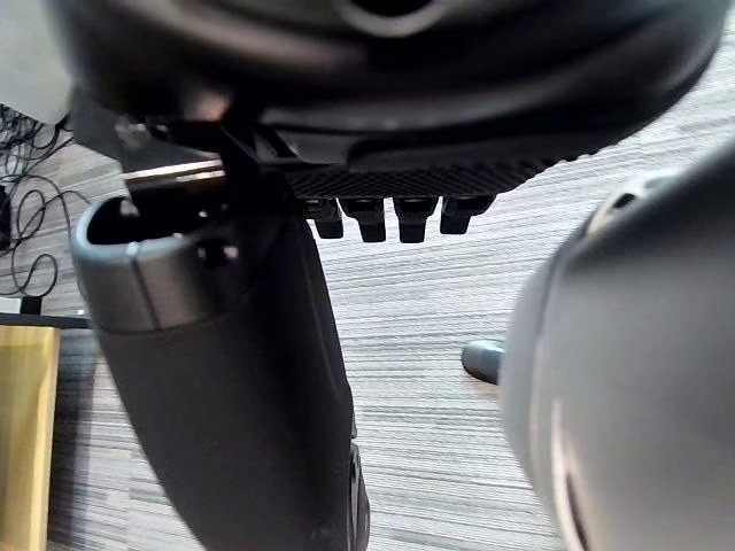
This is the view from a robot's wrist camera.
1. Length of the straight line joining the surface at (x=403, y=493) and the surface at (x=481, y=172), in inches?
24.8 inches
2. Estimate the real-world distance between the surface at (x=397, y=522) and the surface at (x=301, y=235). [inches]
25.7 inches
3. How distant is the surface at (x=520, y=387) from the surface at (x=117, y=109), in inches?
5.0 inches
